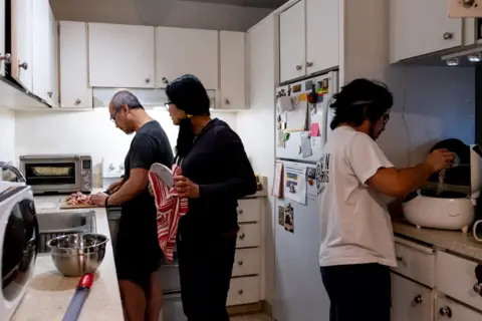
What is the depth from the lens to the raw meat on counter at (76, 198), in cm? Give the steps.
Edges: (65, 199), (90, 199)
True size parallel to the image plane ≈ 14.1 cm
Size in the image = 90 - 65 = 25 px
Focal length ≈ 470 px
Depth = focal length * true size / size in the image = 470 * 14.1 / 25 = 265.1 cm
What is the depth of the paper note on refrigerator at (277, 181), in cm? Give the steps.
Edges: (278, 161), (277, 197)
True size parallel to the image plane ≈ 23.1 cm
Size in the image = sqrt((278 - 277)^2 + (197 - 161)^2) = 36 px
Depth = focal length * true size / size in the image = 470 * 23.1 / 36 = 301.6 cm
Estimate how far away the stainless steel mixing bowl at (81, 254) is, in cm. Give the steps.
Edges: (46, 243), (106, 243)
True size parallel to the image plane ≈ 17.0 cm
Size in the image = 106 - 46 = 60 px
Depth = focal length * true size / size in the image = 470 * 17.0 / 60 = 133.2 cm
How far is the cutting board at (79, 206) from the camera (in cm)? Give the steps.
Edges: (59, 207), (98, 207)
True size parallel to the image plane ≈ 21.7 cm
Size in the image = 98 - 59 = 39 px
Depth = focal length * true size / size in the image = 470 * 21.7 / 39 = 261.5 cm
